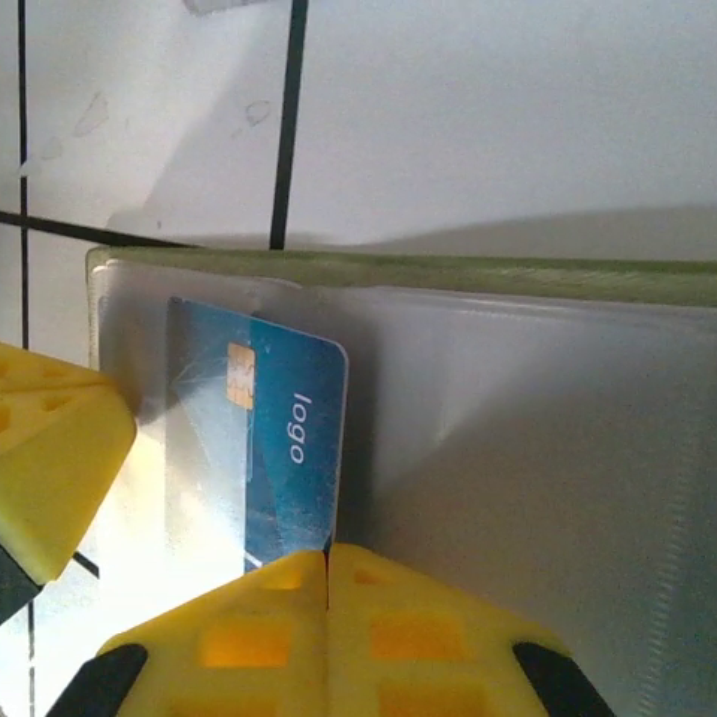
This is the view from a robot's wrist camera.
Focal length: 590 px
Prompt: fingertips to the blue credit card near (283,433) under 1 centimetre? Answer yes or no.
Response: No.

